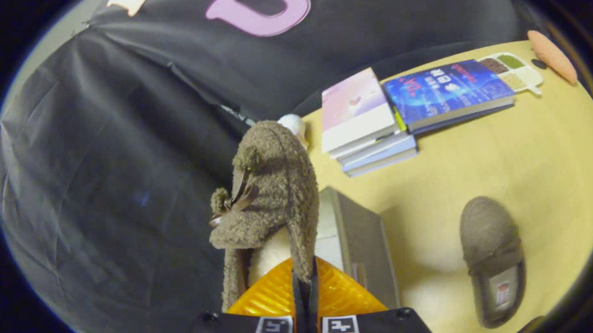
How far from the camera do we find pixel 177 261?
575 millimetres

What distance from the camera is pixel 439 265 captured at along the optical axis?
0.24 meters

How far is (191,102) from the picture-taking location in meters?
0.79

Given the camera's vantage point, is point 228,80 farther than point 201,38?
Yes

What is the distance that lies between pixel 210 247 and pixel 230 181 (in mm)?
311

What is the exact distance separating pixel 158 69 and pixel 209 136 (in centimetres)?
44.0

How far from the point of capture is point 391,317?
2.13 inches

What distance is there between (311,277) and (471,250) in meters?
0.23

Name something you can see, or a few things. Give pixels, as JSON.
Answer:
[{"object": "counter", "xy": [535, 151]}]

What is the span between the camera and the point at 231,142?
0.89 metres

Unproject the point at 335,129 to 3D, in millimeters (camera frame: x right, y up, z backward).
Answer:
(81, 90, -438)

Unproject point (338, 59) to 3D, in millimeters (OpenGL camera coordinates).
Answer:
(143, 444, -660)

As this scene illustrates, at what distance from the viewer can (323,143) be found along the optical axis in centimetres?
43.5

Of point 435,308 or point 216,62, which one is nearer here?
point 435,308

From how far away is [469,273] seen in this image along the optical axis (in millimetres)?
190

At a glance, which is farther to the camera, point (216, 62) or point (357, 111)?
point (216, 62)

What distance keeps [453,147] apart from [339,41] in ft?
1.79

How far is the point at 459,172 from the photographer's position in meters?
0.29
